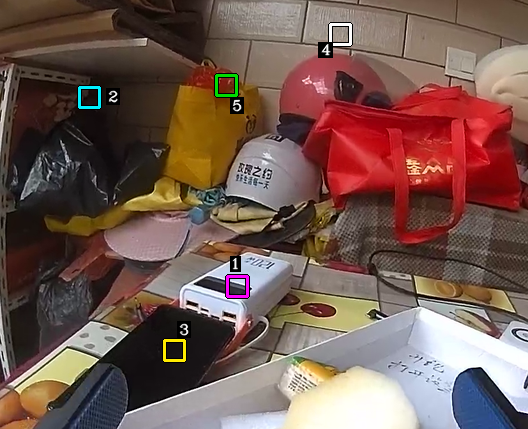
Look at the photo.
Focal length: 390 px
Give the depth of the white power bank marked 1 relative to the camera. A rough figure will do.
About 0.36 m.
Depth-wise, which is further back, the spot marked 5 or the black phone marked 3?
The spot marked 5 is further away.
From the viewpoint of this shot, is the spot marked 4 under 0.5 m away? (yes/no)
no
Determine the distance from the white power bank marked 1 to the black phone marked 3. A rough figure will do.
It's about 0.11 m.
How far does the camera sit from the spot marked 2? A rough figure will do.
About 0.96 m.
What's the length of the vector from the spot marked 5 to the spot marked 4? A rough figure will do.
~0.38 m
